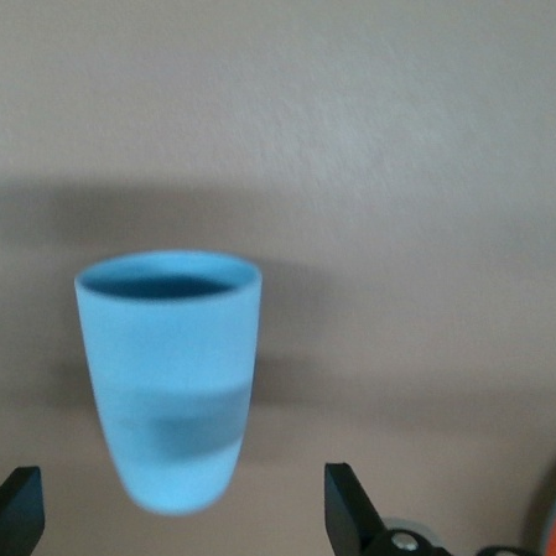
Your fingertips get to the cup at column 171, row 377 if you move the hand 0.006 meters to the left, 0.026 meters up and 0.027 meters forward.
